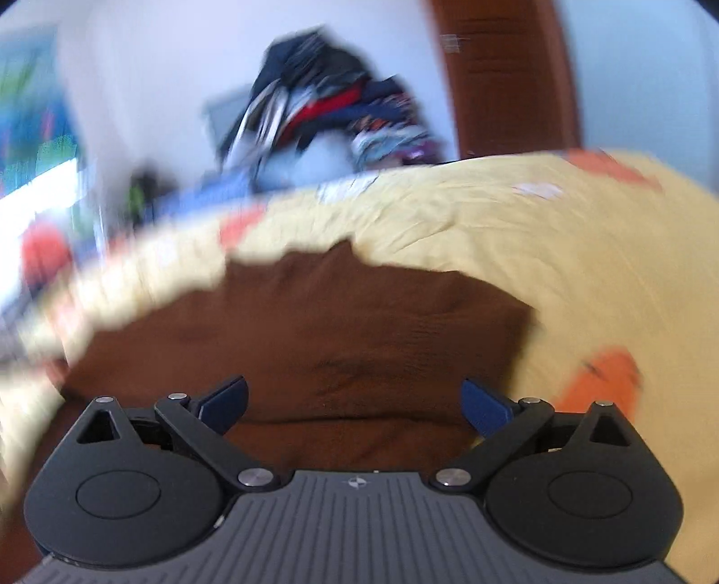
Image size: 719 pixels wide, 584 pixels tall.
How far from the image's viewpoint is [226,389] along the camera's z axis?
0.109 m

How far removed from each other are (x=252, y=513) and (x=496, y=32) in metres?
2.306

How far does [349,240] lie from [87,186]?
246.1 centimetres

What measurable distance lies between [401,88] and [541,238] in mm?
1810

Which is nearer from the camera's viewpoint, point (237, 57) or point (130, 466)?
point (130, 466)

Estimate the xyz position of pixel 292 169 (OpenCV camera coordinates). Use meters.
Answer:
(-0.350, -0.646, 1.663)

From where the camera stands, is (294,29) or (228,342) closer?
(228,342)

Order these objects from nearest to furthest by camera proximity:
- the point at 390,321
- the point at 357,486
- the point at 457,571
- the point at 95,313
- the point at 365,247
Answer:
the point at 457,571
the point at 357,486
the point at 390,321
the point at 365,247
the point at 95,313

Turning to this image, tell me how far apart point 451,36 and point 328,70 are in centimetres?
81.7

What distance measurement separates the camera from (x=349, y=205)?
424mm

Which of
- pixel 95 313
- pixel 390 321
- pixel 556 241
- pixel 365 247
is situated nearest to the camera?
pixel 390 321

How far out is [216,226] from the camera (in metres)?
0.528

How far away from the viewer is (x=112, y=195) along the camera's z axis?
6.323 feet

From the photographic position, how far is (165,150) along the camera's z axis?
2.177 m

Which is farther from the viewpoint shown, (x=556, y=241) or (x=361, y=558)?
(x=556, y=241)

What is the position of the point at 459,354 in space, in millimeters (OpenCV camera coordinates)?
(54, 33, 173)

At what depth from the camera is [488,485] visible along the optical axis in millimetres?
55

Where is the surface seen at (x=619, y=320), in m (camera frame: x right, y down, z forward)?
(0.161, 0.016, 0.161)

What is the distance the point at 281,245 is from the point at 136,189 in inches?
98.64

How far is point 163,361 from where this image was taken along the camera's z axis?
24.4 centimetres

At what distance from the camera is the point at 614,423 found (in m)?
0.067

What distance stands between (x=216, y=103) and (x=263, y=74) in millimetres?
635

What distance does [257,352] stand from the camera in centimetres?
22.2
